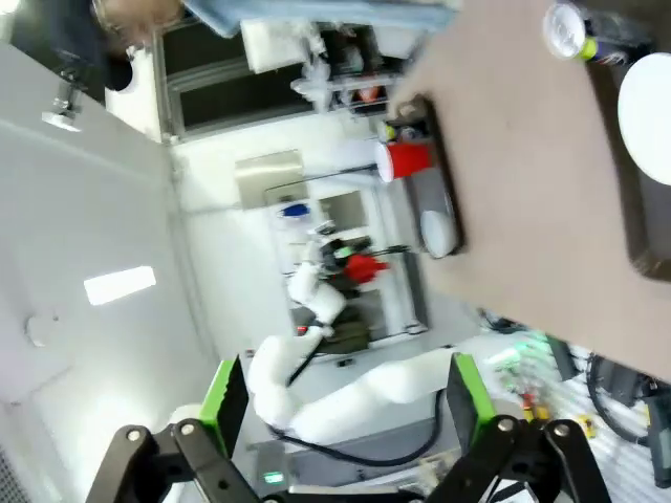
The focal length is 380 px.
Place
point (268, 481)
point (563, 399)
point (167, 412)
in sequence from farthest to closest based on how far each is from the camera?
point (268, 481), point (167, 412), point (563, 399)

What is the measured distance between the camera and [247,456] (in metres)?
4.44

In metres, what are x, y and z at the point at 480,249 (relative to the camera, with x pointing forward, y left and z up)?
(0.774, -0.298, 0.021)

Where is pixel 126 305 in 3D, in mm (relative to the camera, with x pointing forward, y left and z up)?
(2657, 1684, -359)

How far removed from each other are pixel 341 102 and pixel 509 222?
337.3 cm

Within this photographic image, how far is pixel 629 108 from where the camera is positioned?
0.26m

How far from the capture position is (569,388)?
0.73m

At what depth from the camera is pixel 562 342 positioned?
73.6 centimetres

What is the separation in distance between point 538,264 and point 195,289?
400.8cm

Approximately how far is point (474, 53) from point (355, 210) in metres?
3.74

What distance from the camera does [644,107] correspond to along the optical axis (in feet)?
0.80

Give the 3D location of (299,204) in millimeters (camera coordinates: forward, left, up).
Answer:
(4145, 454, 605)

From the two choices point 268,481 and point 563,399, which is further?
point 268,481

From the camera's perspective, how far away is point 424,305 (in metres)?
4.41

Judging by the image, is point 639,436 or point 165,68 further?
point 165,68

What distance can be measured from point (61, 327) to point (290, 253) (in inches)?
106.52

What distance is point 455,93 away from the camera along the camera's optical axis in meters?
0.69

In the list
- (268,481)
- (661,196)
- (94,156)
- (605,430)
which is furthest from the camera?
(268,481)

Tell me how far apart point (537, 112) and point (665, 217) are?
250mm

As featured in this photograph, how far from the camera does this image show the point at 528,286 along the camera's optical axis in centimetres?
61.8

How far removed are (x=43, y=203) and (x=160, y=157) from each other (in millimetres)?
1963

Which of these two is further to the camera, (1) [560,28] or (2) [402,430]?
(2) [402,430]

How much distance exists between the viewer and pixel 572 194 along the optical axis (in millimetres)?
445
